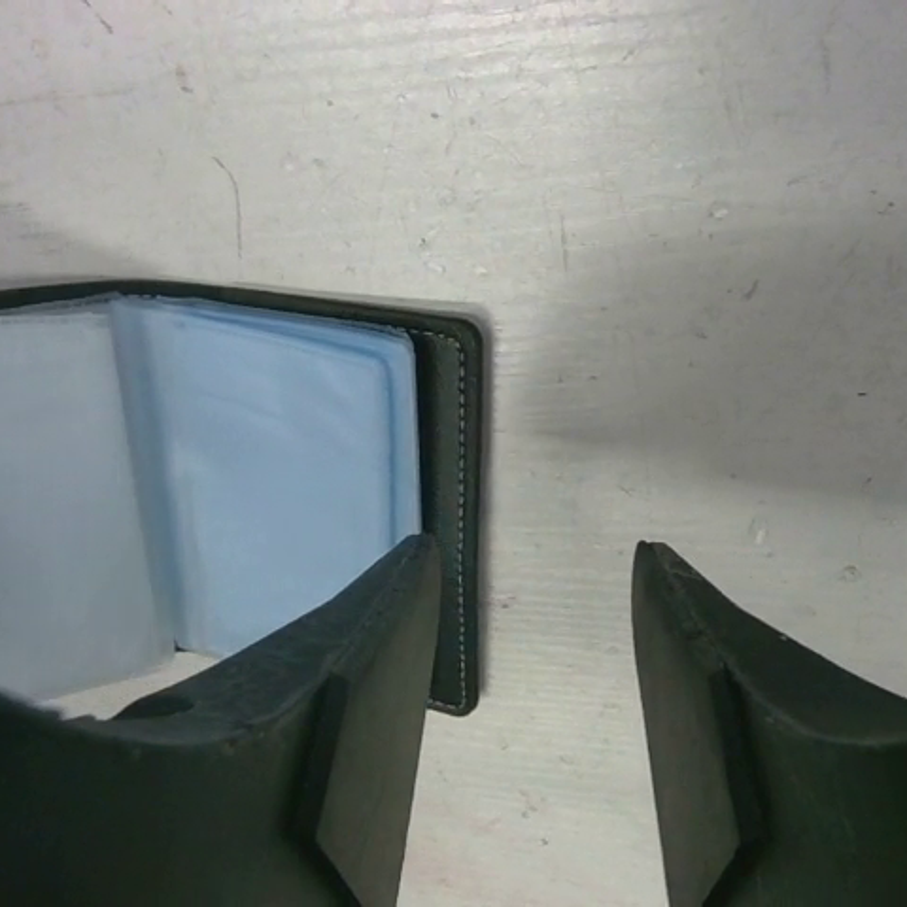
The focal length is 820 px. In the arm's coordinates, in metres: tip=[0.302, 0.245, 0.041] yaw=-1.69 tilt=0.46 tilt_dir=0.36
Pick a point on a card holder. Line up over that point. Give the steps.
Card holder: at (412, 350)
Going straight down, the gripper lands at: (567, 472)
Error right in the picture ~ -0.031 m
Error up in the picture ~ 0.027 m
Picture right, in the arm's axes = (cos(yaw), sin(yaw)) = (cos(-1.69), sin(-1.69)) = (-0.119, -0.993)
Picture up, in the arm's axes = (-sin(yaw), cos(yaw)) = (0.993, -0.119)
Move = error right * picture right + error up * picture up = -0.031 * (-0.119, -0.993) + 0.027 * (0.993, -0.119) = (0.030, 0.028) m
New position = tip + move = (0.302, 0.245) + (0.030, 0.028) = (0.332, 0.273) m
Length of the move = sqrt(0.030**2 + 0.028**2) = 0.041 m
Lined up to begin with (within 0.02 m)? 0.041 >= 0.02, so no
